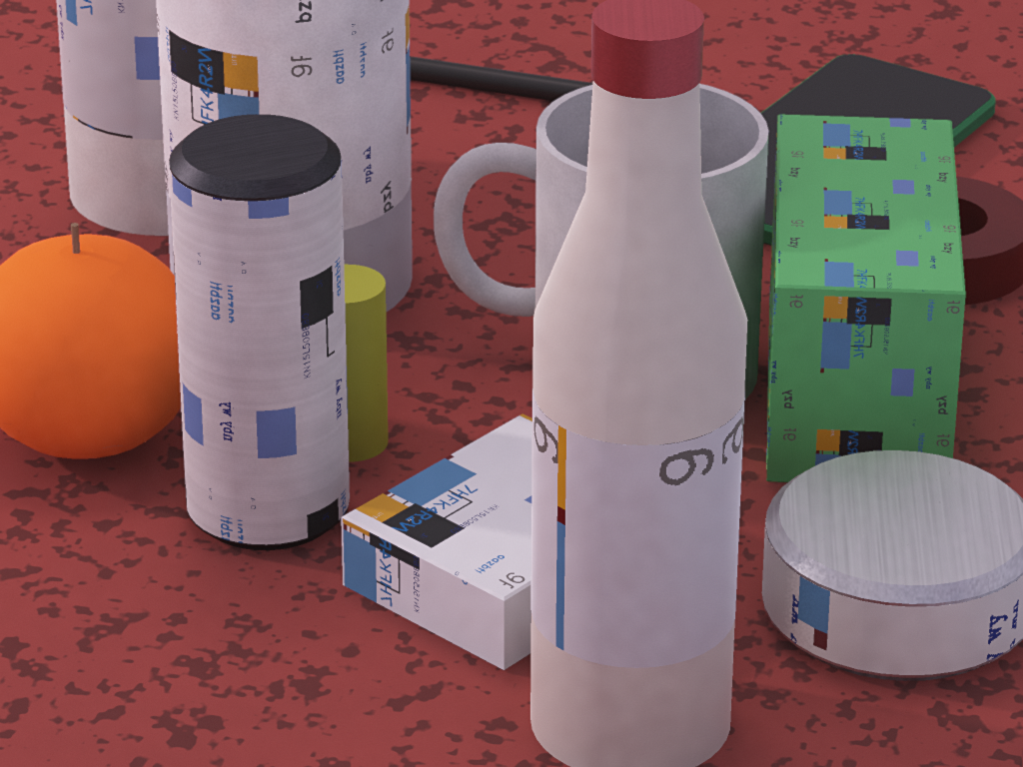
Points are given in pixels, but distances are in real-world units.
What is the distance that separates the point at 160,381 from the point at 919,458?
24.8cm

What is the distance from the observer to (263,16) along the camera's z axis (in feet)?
3.971

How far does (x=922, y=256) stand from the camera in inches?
46.07

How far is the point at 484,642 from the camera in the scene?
3.605 ft

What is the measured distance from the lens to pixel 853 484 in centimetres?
112.5

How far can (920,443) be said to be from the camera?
1179mm

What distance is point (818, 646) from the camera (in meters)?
1.095

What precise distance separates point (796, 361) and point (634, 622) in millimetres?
172

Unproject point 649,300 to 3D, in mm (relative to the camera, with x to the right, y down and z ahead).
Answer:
(38, -23, 977)

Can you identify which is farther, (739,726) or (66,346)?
(66,346)

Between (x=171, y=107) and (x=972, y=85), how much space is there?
1.154ft

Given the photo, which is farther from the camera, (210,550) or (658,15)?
(210,550)

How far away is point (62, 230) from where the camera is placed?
4.402 ft

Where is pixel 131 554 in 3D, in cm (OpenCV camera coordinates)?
(-12.2, 5.5, 115.3)

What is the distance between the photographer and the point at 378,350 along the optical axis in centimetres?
118.6

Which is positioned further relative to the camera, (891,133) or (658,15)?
(891,133)
